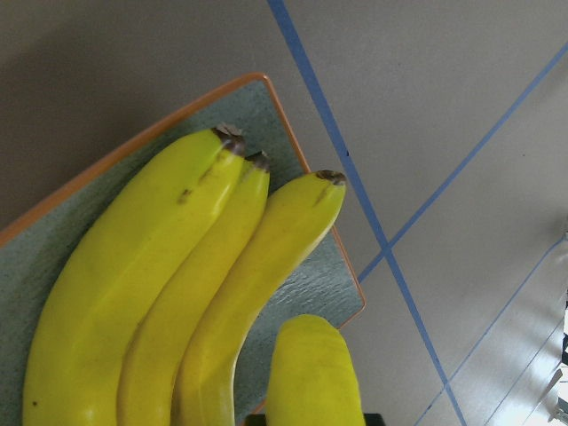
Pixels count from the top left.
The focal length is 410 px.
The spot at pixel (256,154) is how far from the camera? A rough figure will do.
20 centimeters
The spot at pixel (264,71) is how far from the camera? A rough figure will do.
27 centimeters
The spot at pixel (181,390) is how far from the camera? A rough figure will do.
21 centimeters
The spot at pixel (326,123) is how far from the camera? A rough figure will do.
31 centimeters
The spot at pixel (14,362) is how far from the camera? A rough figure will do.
18 centimeters
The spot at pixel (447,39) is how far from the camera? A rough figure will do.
36 centimeters
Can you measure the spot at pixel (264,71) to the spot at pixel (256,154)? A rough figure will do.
9 centimeters
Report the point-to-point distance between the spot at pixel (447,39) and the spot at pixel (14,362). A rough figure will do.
39 centimeters
